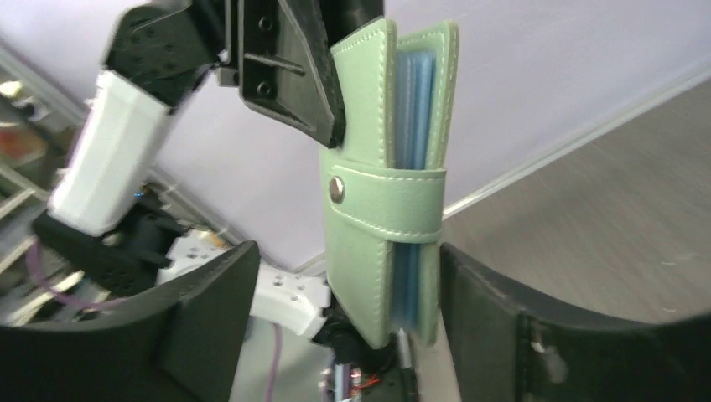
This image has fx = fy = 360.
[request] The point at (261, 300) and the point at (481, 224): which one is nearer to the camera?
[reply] the point at (261, 300)
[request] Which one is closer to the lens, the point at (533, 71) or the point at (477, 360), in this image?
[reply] the point at (477, 360)
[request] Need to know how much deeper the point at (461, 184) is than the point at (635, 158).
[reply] 9.4 inches
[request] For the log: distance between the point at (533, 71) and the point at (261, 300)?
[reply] 22.0 inches
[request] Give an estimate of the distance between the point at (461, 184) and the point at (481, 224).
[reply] 6.2 inches
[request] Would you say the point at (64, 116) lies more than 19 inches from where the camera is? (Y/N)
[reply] Y
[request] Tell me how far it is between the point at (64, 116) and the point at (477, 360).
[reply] 29.8 inches
